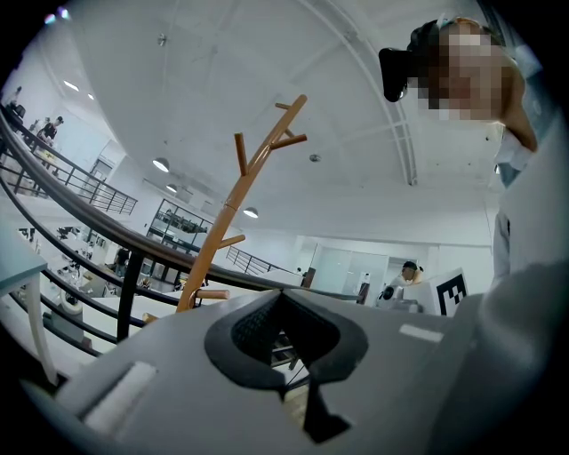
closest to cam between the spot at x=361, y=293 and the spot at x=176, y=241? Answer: the spot at x=361, y=293
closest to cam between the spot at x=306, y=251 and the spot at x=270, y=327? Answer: the spot at x=270, y=327
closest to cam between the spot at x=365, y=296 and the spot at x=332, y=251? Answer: the spot at x=365, y=296
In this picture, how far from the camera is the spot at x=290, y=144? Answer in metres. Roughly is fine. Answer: 0.3 m
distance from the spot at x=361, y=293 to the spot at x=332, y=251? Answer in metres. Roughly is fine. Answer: 2.8 m
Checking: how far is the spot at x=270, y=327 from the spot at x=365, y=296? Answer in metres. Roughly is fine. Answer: 2.9 m
